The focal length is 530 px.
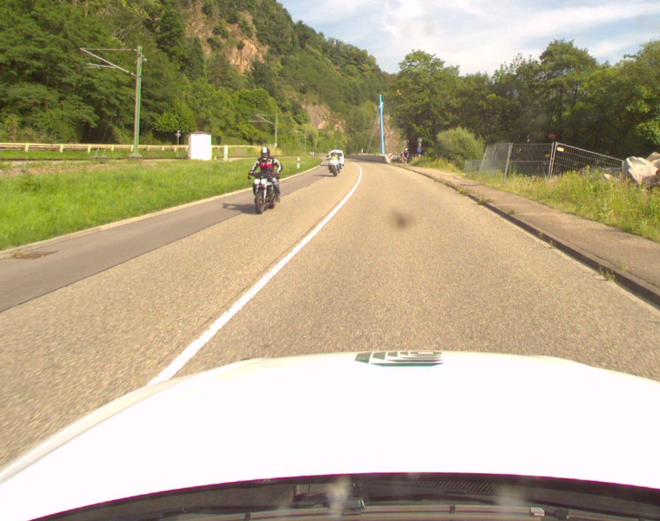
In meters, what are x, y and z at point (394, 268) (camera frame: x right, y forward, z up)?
(0.88, 7.07, -0.09)

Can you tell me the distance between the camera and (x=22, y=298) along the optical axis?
21.0 ft

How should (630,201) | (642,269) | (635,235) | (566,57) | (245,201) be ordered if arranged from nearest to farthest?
(642,269) < (635,235) < (630,201) < (245,201) < (566,57)

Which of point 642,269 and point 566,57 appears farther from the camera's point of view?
point 566,57

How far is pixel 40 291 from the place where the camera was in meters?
6.70

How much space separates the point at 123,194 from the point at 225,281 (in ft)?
33.3

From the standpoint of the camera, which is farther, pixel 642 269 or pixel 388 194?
pixel 388 194

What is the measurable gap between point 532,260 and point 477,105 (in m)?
64.1

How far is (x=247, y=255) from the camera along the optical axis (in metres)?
8.49

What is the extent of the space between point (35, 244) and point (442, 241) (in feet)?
22.3

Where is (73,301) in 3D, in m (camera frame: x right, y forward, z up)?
(-2.67, 6.19, -0.36)

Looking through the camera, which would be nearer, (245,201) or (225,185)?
(245,201)

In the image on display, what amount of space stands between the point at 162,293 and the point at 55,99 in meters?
48.1

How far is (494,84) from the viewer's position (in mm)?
59942

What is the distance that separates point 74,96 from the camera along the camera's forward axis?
159ft

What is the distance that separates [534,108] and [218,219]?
5299 centimetres

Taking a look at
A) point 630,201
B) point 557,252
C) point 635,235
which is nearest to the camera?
point 557,252

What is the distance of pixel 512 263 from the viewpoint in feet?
23.3

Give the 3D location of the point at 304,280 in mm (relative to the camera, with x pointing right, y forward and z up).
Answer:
(-271, 6661, -200)

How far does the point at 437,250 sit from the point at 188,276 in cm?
363

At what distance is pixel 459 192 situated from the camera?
1889cm

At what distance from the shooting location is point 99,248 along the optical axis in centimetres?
951

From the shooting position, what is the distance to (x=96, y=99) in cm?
4823
